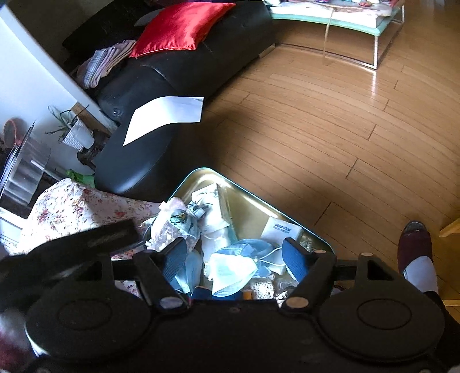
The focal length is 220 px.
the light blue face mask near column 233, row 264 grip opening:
5 centimetres
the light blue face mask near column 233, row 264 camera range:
25 centimetres
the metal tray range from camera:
34 centimetres
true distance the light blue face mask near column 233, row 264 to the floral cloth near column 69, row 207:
44 centimetres
